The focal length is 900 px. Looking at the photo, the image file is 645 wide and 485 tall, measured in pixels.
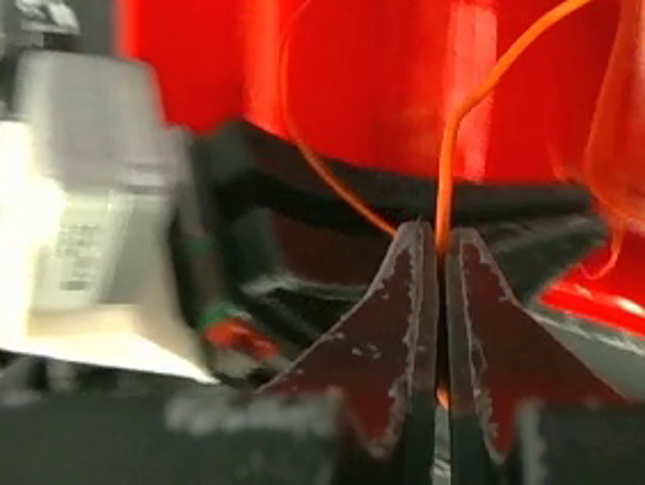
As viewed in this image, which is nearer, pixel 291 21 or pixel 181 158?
pixel 181 158

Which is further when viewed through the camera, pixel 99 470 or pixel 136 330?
pixel 136 330

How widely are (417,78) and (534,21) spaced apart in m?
0.12

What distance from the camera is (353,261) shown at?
0.767ft

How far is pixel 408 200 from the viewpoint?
25.8cm

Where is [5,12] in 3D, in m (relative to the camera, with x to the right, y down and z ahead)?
(-0.258, -0.190, 0.758)

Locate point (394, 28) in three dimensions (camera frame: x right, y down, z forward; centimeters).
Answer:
(3.8, -11.4, 46.8)

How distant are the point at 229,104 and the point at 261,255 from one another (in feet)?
1.21

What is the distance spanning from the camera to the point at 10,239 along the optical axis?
199 millimetres

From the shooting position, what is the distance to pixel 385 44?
0.47 metres

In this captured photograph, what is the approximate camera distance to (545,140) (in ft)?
1.28

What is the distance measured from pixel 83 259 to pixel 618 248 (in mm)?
270

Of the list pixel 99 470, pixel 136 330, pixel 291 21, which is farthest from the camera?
pixel 291 21

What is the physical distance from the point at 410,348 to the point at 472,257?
33mm

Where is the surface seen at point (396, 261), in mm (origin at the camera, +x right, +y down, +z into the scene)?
(11, 3, 127)

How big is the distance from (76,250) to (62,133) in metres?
0.03

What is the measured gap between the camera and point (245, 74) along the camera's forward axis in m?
0.57

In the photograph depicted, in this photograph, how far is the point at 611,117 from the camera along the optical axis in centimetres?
39.3

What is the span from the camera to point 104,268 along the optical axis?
0.21 m

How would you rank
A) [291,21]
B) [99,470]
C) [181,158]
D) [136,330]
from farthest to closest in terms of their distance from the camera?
1. [291,21]
2. [181,158]
3. [136,330]
4. [99,470]

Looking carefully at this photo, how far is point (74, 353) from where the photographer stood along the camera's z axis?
0.22 meters

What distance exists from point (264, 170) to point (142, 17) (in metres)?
0.31
